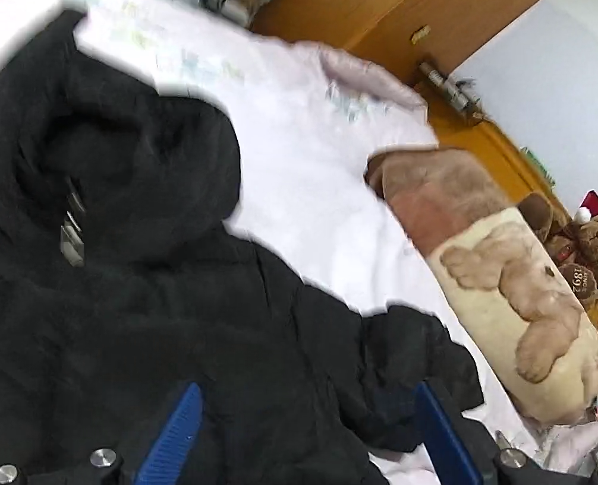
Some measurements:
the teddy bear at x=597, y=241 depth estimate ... 80 centimeters
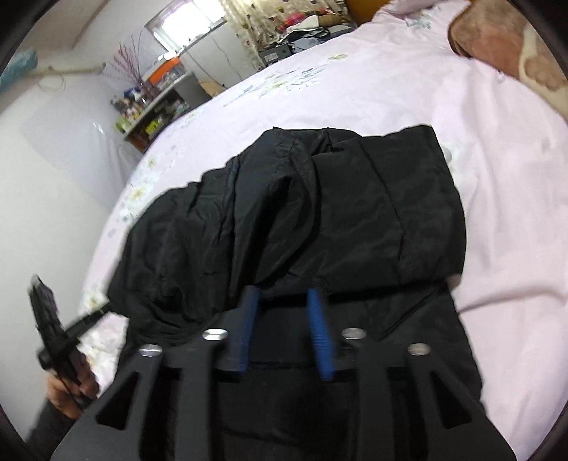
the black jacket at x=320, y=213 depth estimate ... 18 centimeters
